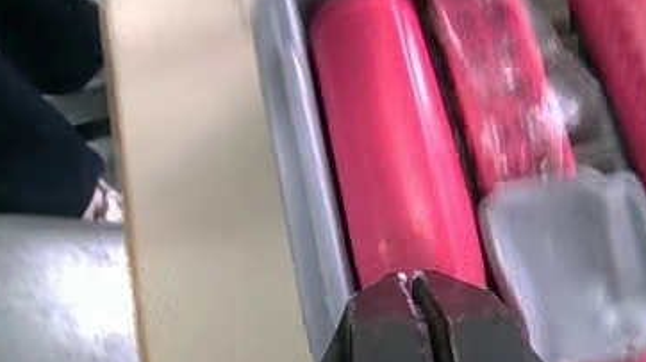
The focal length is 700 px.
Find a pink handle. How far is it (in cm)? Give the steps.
Location: (395, 132)
Opposite edges: (331, 152), (452, 128)
Span in pixels = √((452 − 331)² + (152 − 128)²) = 123 px
True span ≈ 2.2 cm
Depth = focal length × true span ÷ span in pixels = 700 × 2.2 ÷ 123 = 12.5 cm
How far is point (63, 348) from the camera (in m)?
0.279
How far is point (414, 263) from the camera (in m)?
0.113
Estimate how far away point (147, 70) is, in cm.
16.5
